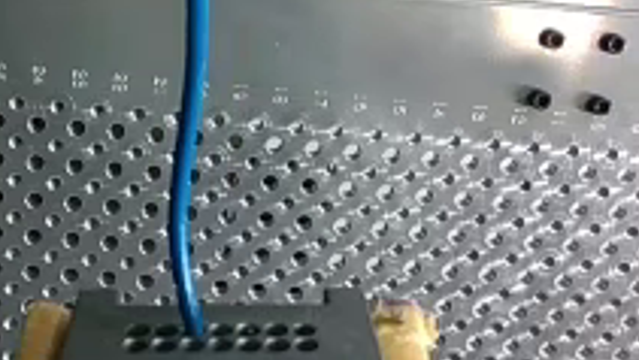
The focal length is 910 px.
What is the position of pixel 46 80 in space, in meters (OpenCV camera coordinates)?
(-0.133, -0.049, 0.437)

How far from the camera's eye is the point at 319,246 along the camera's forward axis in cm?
48.0

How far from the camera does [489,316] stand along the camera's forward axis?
50.2 centimetres

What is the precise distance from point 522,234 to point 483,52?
9.9cm

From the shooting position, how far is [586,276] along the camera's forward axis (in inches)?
19.75

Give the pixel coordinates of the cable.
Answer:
(198, 40)

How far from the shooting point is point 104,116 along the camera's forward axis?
445 mm

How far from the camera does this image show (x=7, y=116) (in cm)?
43.9

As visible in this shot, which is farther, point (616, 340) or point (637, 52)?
point (616, 340)

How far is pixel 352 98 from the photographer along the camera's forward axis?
459 mm

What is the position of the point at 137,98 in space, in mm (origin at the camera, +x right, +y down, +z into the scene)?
(-90, -41, 445)

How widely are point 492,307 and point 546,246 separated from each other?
0.043 m

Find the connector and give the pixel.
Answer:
[222, 355]

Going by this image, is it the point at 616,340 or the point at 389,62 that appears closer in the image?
the point at 389,62

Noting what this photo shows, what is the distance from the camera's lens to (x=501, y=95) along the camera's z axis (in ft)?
1.535

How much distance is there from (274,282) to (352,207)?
0.058 m

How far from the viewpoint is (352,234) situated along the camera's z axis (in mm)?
479

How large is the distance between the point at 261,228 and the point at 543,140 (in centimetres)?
14.9

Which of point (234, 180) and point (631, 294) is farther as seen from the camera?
point (631, 294)
